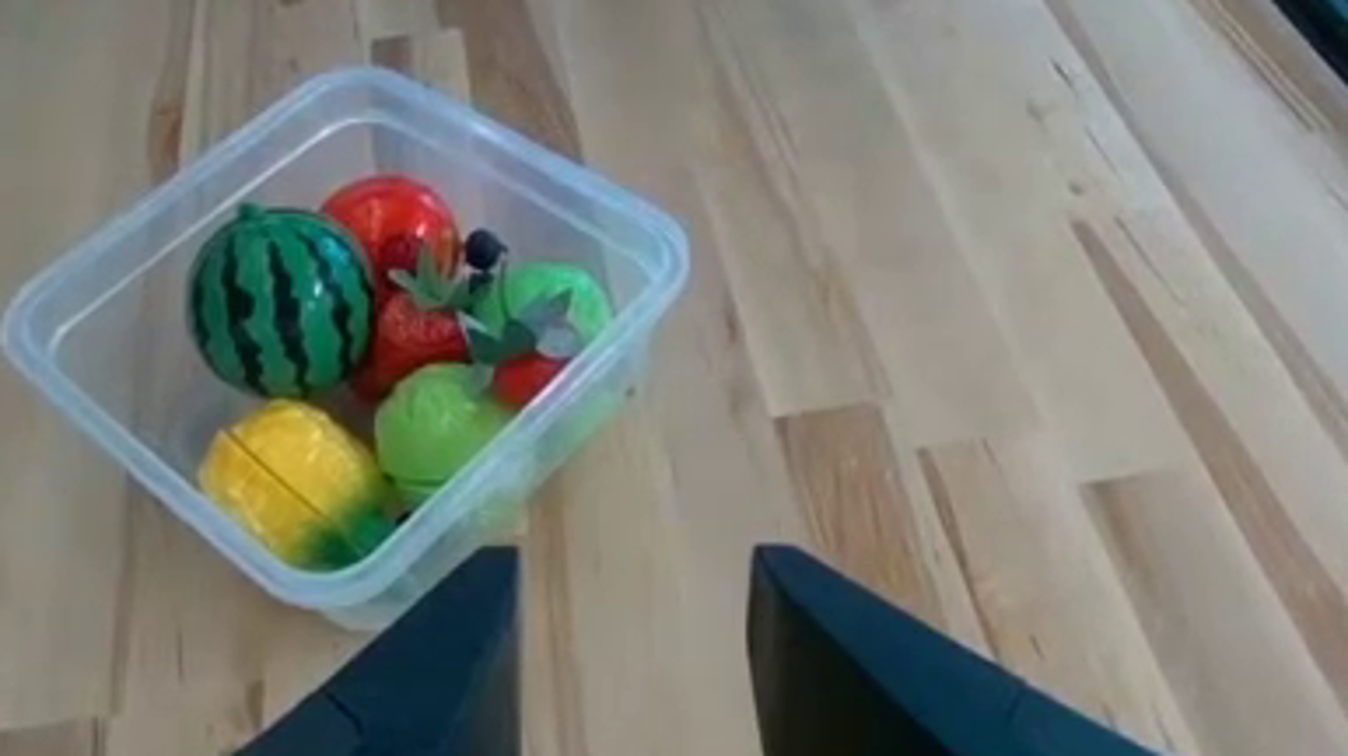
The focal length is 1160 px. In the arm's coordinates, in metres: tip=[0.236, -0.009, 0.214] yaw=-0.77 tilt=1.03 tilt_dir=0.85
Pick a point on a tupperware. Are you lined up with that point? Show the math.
Tupperware: pixel (348, 344)
Where the gripper would land if lowered straight down: below the image
Error right in the image ~ -0.093 m
Error up in the image ~ 0.195 m
Image right, in the arm's axes = (cos(yaw), sin(yaw)) = (cos(-0.77), sin(-0.77)) = (0.718, -0.696)
Image up, in the arm's axes = (-sin(yaw), cos(yaw)) = (0.696, 0.718)
Move = error right * image right + error up * image up = -0.093 * (0.718, -0.696) + 0.195 * (0.696, 0.718) = (0.069, 0.205) m
Target = tip + move = (0.236, -0.009) + (0.069, 0.205) = (0.305, 0.196) m
Length of the move = sqrt(0.069**2 + 0.205**2) = 0.216 m
Lined up (within 0.02 m)? 0.216 >= 0.02, so no
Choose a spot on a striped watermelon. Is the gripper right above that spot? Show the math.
Striped watermelon: pixel (274, 302)
Where the gripper would land if lowered straight down: below the image
Error right in the image ~ -0.114 m
Error up in the image ~ 0.199 m
Image right, in the arm's axes = (cos(yaw), sin(yaw)) = (cos(-0.77), sin(-0.77)) = (0.718, -0.696)
Image up, in the arm's axes = (-sin(yaw), cos(yaw)) = (0.696, 0.718)
Move = error right * image right + error up * image up = -0.114 * (0.718, -0.696) + 0.199 * (0.696, 0.718) = (0.057, 0.222) m
Target = tip + move = (0.236, -0.009) + (0.057, 0.222) = (0.293, 0.213) m
Length of the move = sqrt(0.057**2 + 0.222**2) = 0.229 m
Lined up (within 0.02 m)? 0.229 >= 0.02, so no
